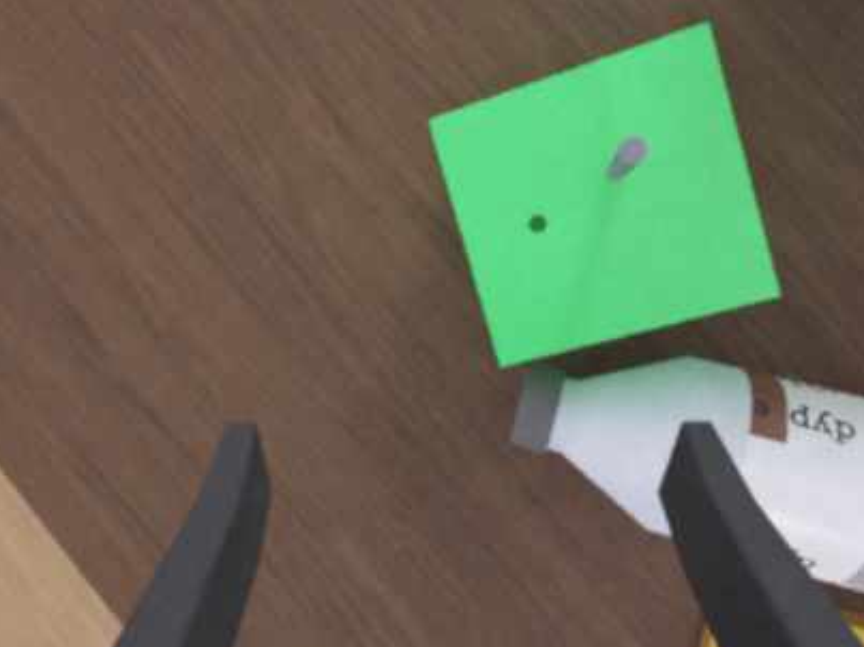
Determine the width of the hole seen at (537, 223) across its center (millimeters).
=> 6 mm
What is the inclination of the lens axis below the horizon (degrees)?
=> 76 degrees
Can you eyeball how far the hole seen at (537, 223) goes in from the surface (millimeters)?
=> 8 mm
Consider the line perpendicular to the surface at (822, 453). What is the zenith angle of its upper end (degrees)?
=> 31 degrees
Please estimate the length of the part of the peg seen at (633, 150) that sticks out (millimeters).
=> 67 mm
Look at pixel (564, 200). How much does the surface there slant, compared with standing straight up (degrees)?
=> 90 degrees
